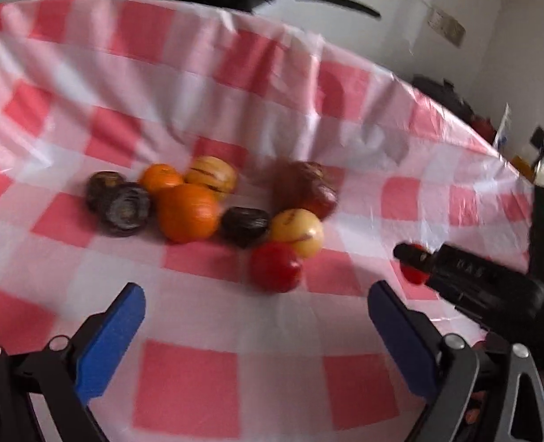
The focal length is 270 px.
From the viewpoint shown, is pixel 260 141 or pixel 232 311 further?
pixel 260 141

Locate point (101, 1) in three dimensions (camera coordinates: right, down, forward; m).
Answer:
(-0.155, -0.201, 0.151)

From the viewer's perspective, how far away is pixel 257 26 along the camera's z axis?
19.3cm

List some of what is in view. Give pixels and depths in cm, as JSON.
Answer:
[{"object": "striped yellow fruit", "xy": [212, 176], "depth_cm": 22.6}, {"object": "red-and-white checked tablecloth", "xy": [188, 387], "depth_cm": 12.5}]

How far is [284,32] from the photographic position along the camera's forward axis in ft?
0.649

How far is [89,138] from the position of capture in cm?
22.6

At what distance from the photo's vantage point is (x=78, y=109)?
208 mm

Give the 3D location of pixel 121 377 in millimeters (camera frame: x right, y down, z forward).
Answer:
(-79, 86, 113)

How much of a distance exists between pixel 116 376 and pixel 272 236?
149mm

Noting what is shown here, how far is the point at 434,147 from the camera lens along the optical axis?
11.12 inches

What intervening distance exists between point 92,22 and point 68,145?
0.420 feet

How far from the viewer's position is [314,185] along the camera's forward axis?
0.241 metres

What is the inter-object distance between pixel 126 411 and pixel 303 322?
0.133m

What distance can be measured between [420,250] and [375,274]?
0.066 m

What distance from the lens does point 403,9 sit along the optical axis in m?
0.613

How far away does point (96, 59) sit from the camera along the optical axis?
18.6 centimetres

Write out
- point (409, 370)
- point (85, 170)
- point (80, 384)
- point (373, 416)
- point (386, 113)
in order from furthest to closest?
point (386, 113) > point (85, 170) > point (373, 416) > point (409, 370) > point (80, 384)

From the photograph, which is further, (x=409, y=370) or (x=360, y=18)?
(x=360, y=18)
